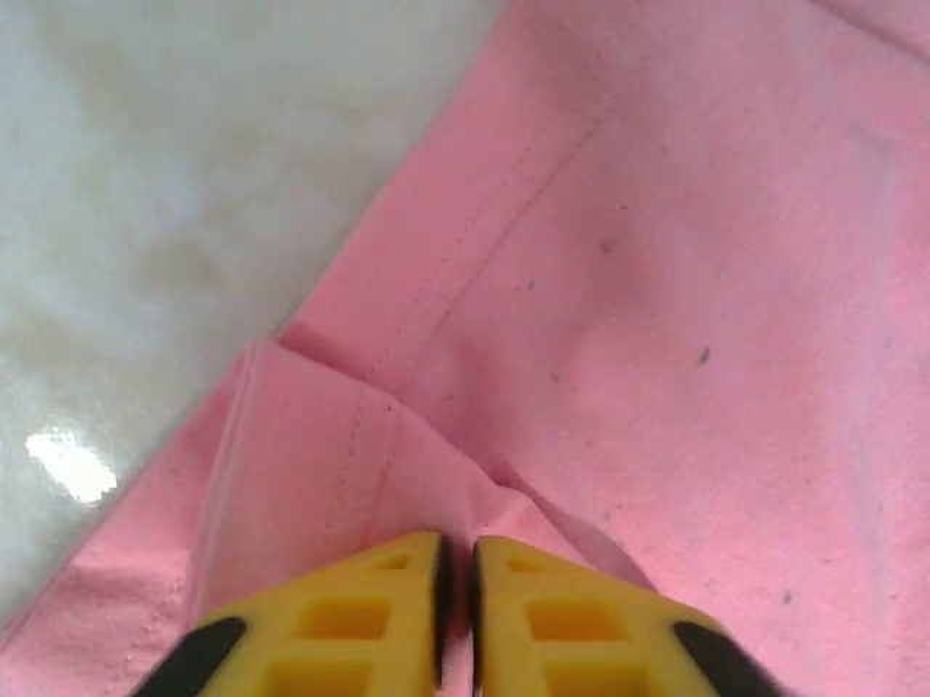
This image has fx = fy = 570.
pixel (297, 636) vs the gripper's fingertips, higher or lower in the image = lower
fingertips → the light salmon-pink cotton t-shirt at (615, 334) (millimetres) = 52
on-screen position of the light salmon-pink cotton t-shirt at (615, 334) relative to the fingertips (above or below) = above
